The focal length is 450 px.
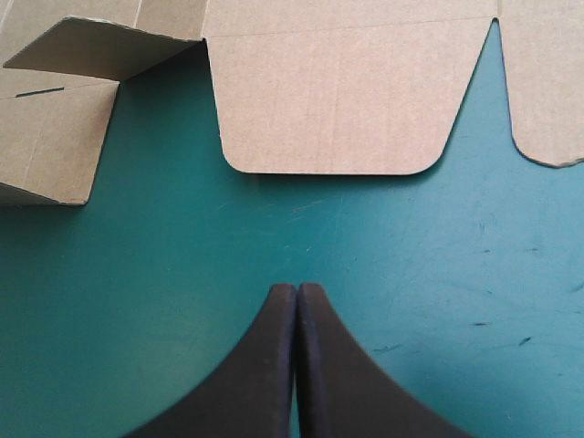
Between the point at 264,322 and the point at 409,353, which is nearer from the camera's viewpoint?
the point at 264,322

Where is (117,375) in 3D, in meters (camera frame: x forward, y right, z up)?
(0.271, -0.103, -0.106)

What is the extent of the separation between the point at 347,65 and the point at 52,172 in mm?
242

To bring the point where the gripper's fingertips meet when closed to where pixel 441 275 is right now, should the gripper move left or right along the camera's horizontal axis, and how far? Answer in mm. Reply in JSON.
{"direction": "right", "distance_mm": 72}

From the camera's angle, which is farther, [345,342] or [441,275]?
[441,275]

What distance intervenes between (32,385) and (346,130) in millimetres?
256

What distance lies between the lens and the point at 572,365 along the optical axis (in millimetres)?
191

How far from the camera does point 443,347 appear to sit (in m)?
0.211

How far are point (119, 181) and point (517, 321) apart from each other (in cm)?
26.5

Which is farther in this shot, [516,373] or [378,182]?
[378,182]

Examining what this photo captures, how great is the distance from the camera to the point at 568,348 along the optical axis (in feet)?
0.633

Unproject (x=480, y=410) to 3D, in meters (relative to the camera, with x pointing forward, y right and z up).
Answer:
(0.197, 0.082, -0.092)

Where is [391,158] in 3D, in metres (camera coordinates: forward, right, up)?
(0.245, 0.054, 0.022)

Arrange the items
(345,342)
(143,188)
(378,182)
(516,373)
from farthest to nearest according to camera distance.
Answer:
1. (143,188)
2. (378,182)
3. (516,373)
4. (345,342)

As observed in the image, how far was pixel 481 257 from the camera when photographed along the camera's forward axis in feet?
0.716

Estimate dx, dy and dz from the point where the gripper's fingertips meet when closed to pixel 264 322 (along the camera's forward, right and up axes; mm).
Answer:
(-27, -7, 6)

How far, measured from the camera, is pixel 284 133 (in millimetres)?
268

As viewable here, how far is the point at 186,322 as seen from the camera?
0.266m

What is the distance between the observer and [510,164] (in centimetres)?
22.8

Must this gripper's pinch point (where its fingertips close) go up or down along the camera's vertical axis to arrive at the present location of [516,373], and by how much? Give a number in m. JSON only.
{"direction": "down", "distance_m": 0.044}

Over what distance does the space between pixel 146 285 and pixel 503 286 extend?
20.4 centimetres

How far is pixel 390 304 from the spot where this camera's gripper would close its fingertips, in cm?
11.6

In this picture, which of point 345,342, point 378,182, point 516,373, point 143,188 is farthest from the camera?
point 143,188

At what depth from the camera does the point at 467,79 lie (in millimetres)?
249

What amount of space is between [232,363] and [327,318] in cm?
2.5

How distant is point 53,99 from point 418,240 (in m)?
0.330

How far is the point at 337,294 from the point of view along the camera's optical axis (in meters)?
0.238
